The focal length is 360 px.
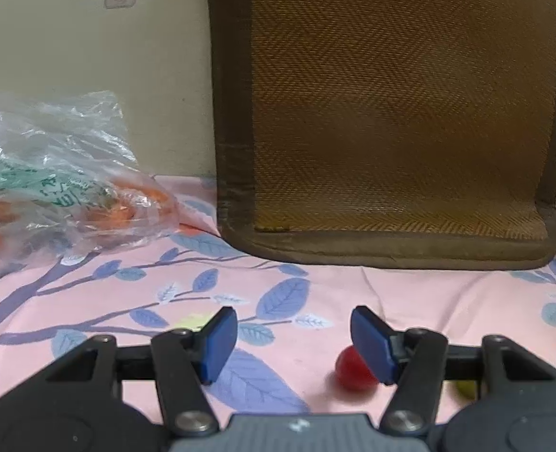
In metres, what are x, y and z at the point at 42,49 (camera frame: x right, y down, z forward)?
(-0.249, -0.185, 0.278)

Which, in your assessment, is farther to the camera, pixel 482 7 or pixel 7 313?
pixel 482 7

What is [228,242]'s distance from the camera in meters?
0.305

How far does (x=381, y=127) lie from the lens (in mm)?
309

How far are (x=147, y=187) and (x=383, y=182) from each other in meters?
0.220

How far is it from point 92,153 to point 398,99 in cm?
27.5

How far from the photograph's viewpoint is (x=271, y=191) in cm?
34.2

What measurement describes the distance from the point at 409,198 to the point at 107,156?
0.287 m

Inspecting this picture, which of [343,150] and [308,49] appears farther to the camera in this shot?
[343,150]

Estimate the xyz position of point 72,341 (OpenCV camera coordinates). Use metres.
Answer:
(-0.121, 0.066, 0.176)

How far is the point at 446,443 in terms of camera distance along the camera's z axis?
0.161ft

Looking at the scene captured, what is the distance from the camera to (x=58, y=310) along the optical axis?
19.6 cm

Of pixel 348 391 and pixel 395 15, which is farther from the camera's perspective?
pixel 395 15

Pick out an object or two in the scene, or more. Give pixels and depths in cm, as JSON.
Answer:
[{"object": "brown woven cushion", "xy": [391, 94], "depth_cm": 29.5}, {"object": "red tomato", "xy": [353, 374], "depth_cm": 16.1}, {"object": "pink sheet", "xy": [99, 300], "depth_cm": 21.3}, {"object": "green fruit", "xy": [466, 388], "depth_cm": 15.7}, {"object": "crinkly plastic bag", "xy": [37, 169], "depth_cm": 23.5}]

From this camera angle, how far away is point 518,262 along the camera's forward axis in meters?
0.295

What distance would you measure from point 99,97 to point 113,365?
0.966 ft

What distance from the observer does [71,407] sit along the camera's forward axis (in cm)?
5.8

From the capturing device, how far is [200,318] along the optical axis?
211 mm
